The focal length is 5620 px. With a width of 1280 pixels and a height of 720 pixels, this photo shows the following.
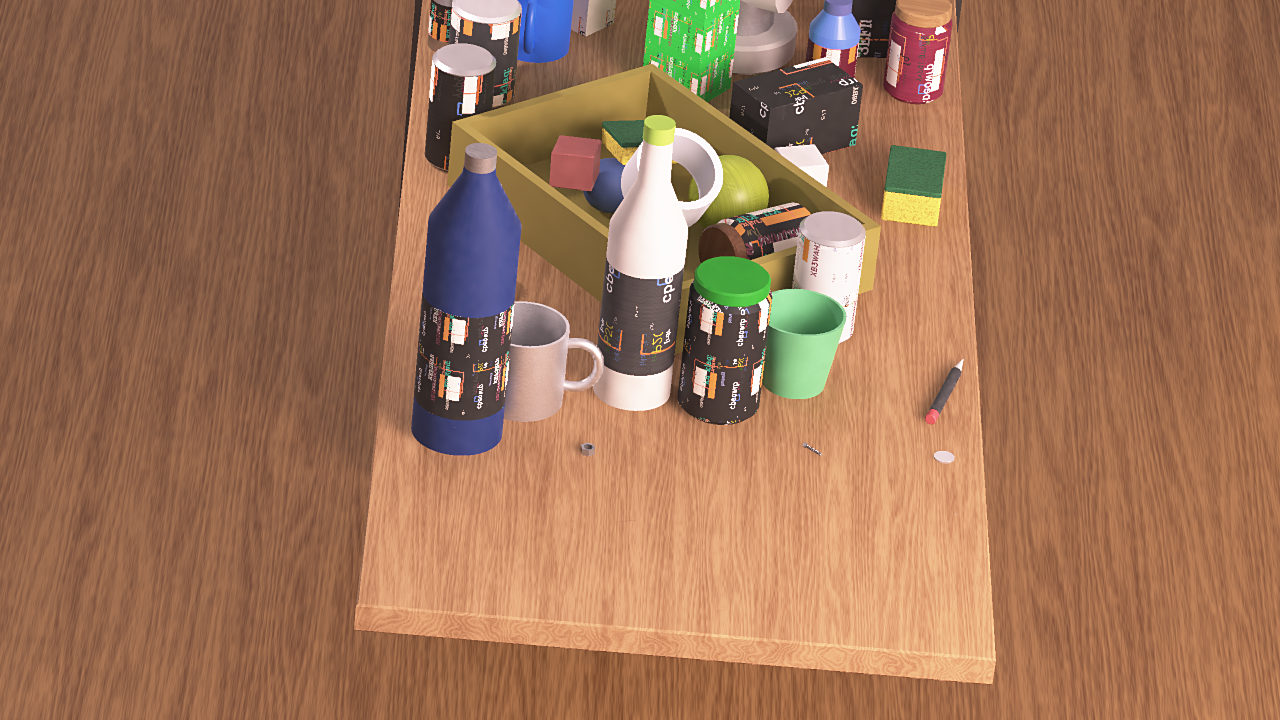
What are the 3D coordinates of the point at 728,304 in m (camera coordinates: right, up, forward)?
(0.085, 0.053, 5.390)

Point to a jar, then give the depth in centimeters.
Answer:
(725, 340), 540.7 centimeters

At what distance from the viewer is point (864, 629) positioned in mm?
5188

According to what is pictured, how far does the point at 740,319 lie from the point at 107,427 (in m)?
1.50

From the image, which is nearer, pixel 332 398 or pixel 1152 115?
pixel 332 398

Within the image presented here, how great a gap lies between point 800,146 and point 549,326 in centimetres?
50.3

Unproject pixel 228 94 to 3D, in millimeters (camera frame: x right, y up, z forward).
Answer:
(-543, 350, 7414)

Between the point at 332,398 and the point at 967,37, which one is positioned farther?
the point at 967,37

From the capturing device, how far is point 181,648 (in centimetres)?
632.9

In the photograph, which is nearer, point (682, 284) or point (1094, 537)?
point (682, 284)

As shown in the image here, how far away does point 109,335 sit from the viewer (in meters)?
6.88

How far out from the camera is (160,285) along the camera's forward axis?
6.99 meters

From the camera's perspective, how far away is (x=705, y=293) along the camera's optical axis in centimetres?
539.6

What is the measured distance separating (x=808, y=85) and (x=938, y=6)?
19.7cm

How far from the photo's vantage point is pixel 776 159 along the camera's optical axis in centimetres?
576.7

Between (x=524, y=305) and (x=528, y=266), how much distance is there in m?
0.23

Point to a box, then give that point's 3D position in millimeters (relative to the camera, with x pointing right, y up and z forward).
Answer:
[800,106], at (168, 265, 5881)

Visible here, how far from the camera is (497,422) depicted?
5381 millimetres

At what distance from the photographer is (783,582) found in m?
5.24
